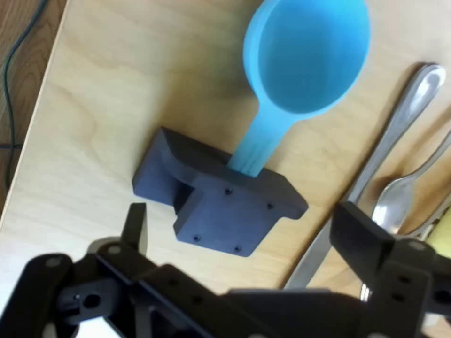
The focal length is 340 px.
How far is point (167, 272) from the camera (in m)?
0.094
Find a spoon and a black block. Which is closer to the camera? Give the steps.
Spoon: at (395, 201), depth ~ 27.5 cm
Black block: at (228, 220), depth ~ 19.3 cm
Compare the depths: 19.3 < 27.5
Answer: black block
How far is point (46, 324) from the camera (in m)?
0.082
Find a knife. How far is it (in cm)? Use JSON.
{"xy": [395, 131], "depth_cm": 25.4}
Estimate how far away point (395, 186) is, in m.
0.276
